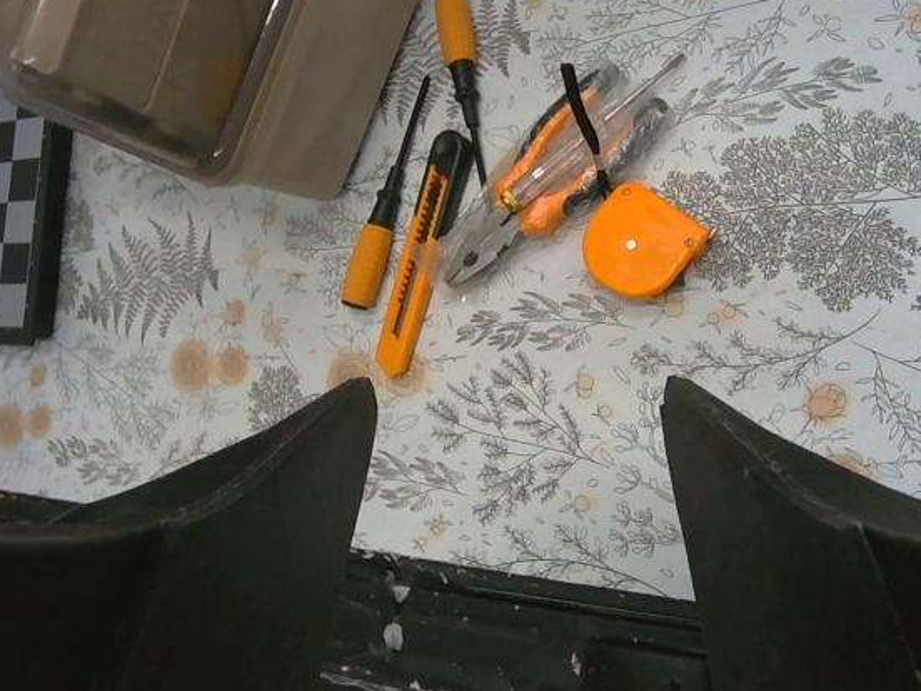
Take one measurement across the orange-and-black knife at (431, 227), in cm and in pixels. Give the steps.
True size ≈ 15.9 cm
Opposite edges: (389, 376), (458, 133)
Apparent size = √((458 - 389)² + (376 - 133)²) = 253 px
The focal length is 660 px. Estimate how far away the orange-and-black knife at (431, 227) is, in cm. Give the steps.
Depth = focal length × true size / apparent size = 660 × 15.9 / 253 = 41.5 cm
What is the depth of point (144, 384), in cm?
50.7
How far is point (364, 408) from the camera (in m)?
0.137
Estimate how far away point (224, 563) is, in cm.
7.4
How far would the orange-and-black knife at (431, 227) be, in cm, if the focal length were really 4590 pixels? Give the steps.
Depth = focal length × true size / apparent size = 4590 × 15.9 / 253 = 288.5 cm
